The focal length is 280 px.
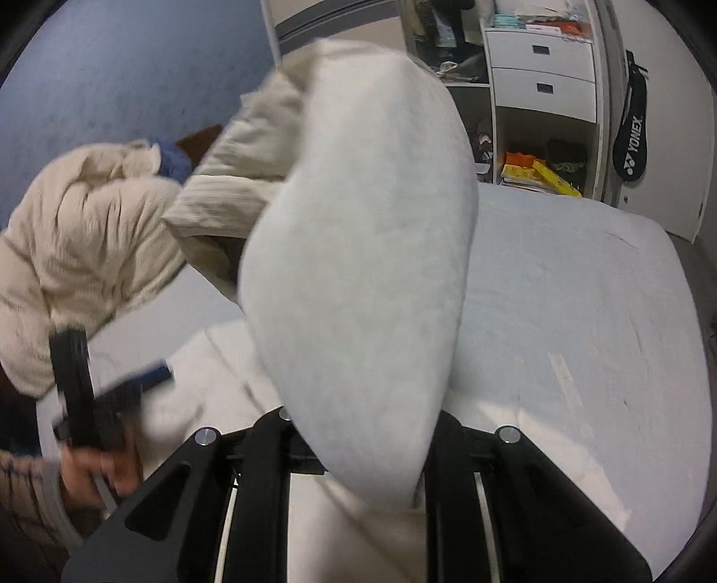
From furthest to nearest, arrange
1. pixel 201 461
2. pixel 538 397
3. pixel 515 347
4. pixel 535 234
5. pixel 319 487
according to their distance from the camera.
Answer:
pixel 535 234 > pixel 515 347 > pixel 538 397 > pixel 319 487 > pixel 201 461

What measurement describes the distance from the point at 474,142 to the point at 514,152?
0.795ft

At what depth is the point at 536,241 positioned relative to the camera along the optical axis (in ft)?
1.425

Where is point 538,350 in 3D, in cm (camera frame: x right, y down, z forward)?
(22.2, 6.9, 28.0)

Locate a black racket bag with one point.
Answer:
[630, 135]

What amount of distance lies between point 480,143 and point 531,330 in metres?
1.386

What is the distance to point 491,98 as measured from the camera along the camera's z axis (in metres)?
0.911

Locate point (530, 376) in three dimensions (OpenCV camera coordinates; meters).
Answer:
(0.197, 0.095, 0.258)

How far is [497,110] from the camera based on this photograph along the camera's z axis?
94.8cm

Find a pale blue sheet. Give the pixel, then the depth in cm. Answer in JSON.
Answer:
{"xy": [583, 278], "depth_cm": 34.1}

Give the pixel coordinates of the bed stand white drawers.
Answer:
(542,67)

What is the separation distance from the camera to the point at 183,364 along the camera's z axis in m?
0.335

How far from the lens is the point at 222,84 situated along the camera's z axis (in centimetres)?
113.8

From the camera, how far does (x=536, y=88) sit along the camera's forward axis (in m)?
0.738

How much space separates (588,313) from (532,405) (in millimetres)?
182

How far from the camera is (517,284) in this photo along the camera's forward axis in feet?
1.218

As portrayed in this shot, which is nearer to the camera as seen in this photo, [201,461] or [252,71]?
[201,461]

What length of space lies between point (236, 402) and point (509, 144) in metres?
1.735

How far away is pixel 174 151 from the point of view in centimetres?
83.0
